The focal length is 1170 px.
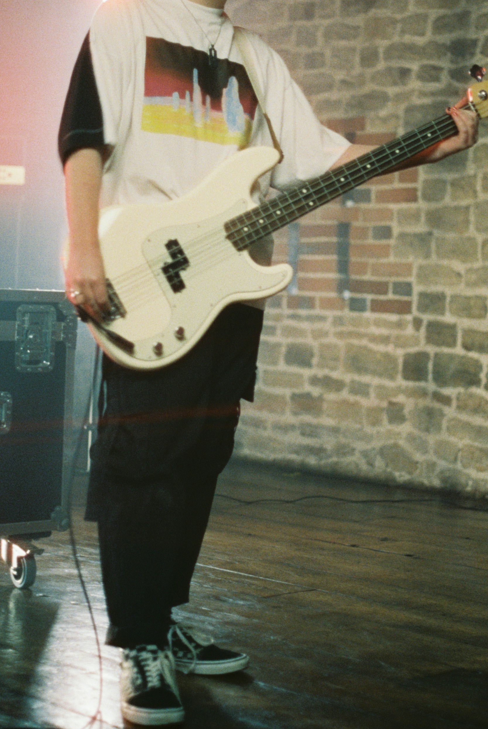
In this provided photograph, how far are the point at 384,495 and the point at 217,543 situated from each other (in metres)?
1.37

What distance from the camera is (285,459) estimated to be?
5.69 meters

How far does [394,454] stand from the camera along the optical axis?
5261mm

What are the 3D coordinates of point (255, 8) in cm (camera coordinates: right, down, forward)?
(6, -182, 589)

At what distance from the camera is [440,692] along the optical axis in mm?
2328

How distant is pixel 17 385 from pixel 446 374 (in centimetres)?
248

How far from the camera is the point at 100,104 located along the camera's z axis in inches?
82.4

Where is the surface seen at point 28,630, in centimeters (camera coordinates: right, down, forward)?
(-48, 59, 267)

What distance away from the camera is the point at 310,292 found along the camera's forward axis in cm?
562

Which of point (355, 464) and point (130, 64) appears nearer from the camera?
point (130, 64)

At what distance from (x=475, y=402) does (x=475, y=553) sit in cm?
136

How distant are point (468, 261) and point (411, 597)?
224cm

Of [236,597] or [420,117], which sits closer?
[236,597]

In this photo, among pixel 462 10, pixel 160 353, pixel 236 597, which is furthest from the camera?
pixel 462 10

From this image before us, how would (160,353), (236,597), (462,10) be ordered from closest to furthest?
(160,353) < (236,597) < (462,10)

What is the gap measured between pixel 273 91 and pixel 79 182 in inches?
19.3

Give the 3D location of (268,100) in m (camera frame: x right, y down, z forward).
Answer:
(0.05, -0.53, 2.34)

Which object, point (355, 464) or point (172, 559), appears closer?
point (172, 559)

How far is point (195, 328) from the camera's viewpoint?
6.88ft

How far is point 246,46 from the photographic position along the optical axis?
2285 millimetres

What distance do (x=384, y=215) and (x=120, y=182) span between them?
10.8 ft

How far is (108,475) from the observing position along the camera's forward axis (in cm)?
214

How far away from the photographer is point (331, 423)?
217 inches
